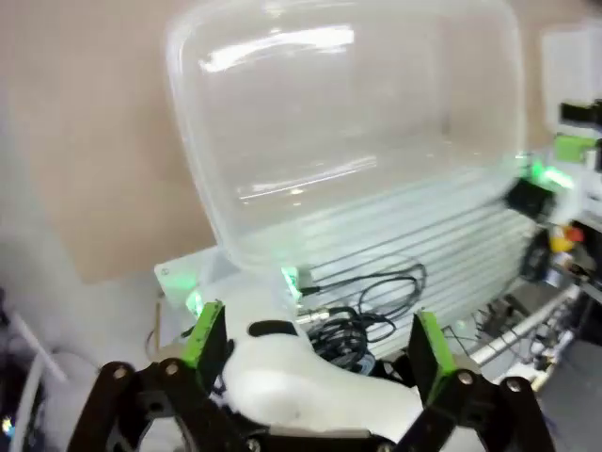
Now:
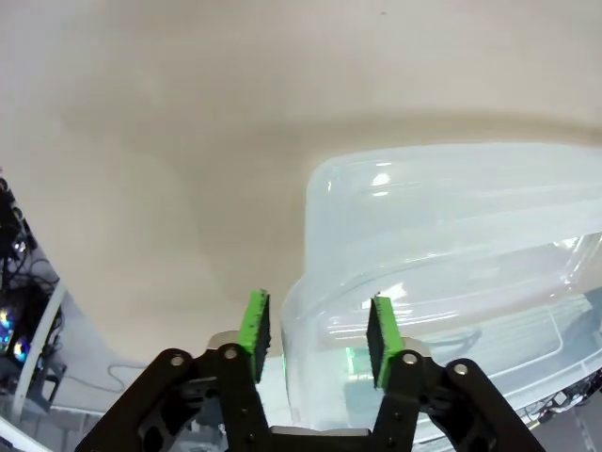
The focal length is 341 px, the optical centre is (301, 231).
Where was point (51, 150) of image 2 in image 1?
[45, 80]
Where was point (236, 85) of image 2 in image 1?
[150, 23]
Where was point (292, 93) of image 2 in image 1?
[178, 23]
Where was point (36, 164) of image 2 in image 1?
[34, 92]
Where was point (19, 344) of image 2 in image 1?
[7, 421]
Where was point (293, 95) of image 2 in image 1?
[179, 23]
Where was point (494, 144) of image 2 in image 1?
[309, 30]
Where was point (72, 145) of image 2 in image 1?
[59, 74]
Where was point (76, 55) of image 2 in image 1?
[67, 21]
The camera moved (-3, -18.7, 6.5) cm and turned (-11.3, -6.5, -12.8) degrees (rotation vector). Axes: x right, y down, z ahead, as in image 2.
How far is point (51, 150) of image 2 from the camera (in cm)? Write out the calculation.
In image 1: (45, 80)
Lens distortion: too large to triangulate
Estimated depth ≈ 15.4 cm
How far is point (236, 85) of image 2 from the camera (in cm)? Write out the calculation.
In image 1: (150, 23)
Lens distortion: too large to triangulate
Estimated depth ≈ 14.9 cm
